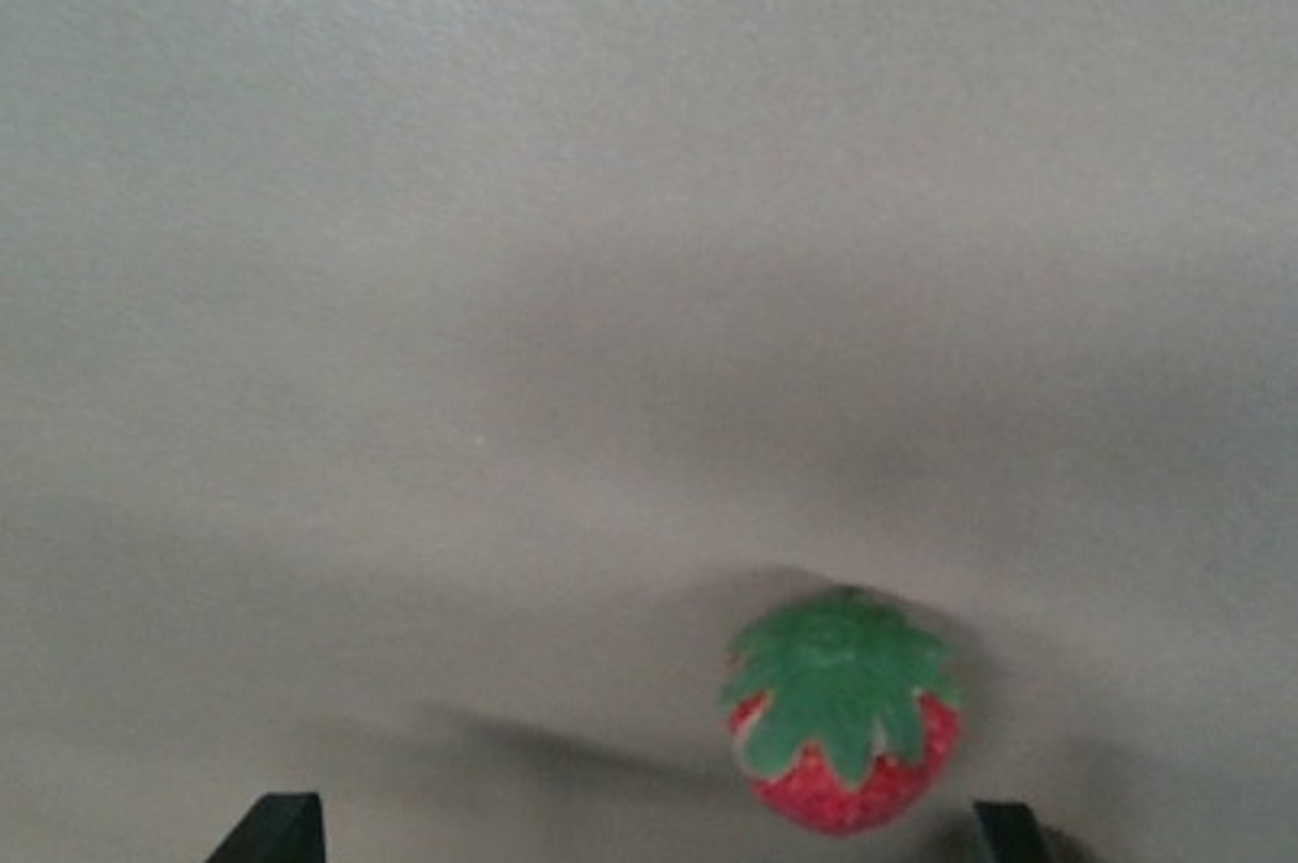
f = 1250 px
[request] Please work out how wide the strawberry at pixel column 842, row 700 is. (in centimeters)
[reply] 3 centimeters
